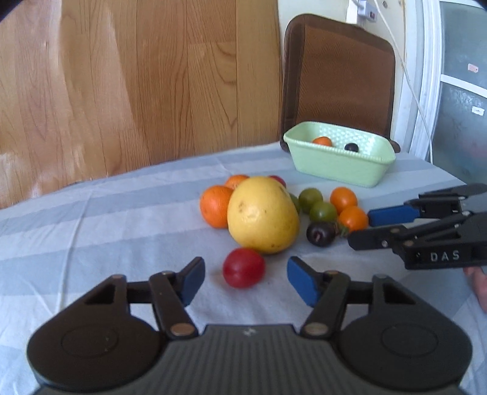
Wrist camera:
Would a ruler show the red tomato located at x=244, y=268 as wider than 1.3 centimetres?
yes
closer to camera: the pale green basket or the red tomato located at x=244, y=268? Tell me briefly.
the red tomato
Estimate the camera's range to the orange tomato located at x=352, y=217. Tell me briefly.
The depth is 19.7 centimetres.
